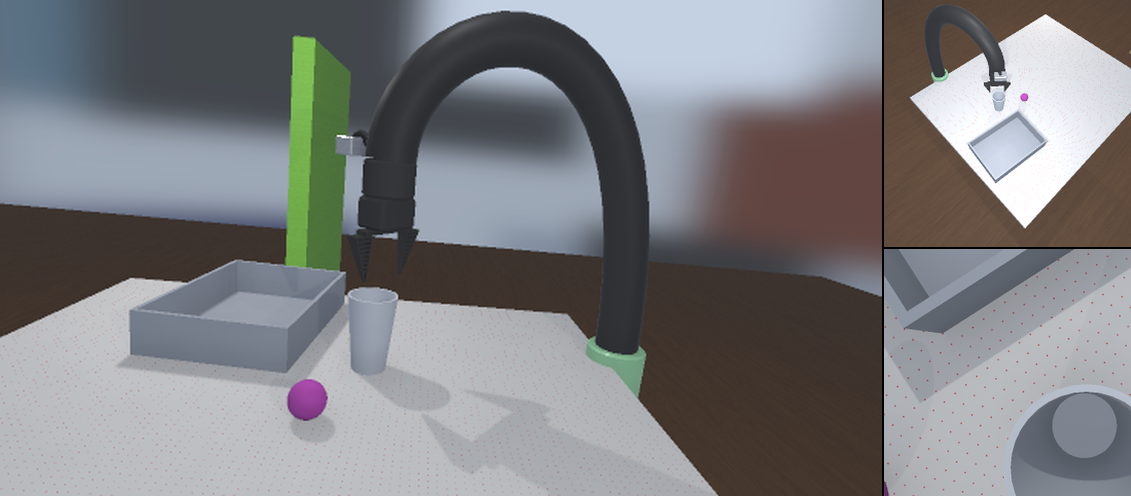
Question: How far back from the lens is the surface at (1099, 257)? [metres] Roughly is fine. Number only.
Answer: 0.27

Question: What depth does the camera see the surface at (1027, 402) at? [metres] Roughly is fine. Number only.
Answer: 0.28

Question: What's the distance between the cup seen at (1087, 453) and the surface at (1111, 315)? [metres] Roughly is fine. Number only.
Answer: 0.09

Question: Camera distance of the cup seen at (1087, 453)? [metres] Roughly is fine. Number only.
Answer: 0.27

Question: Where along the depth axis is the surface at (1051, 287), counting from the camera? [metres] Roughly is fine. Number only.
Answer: 0.28

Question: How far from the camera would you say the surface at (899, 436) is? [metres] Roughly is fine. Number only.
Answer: 0.30

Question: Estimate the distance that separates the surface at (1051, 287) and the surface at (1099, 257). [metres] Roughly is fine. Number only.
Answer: 0.04

